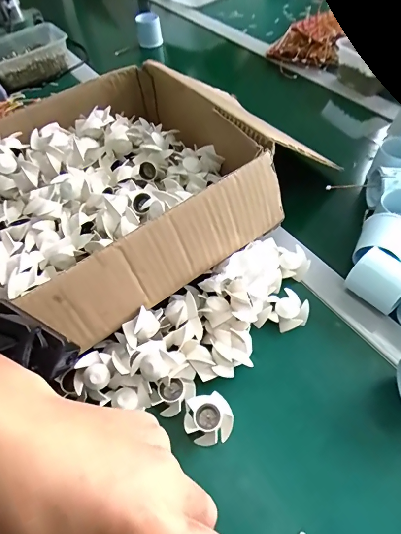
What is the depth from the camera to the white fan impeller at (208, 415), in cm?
32.3
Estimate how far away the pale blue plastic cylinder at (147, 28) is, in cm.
79.8
